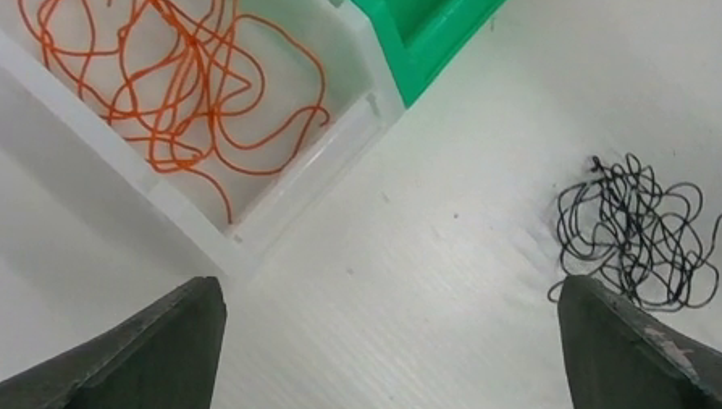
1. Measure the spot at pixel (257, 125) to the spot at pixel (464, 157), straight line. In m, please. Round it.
about 0.12 m
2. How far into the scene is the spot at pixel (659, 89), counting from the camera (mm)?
about 423 mm
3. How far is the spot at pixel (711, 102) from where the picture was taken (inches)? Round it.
about 17 in
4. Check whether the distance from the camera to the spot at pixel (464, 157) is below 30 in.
yes
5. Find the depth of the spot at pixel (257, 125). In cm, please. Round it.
about 37 cm
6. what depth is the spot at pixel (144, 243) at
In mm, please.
about 349 mm
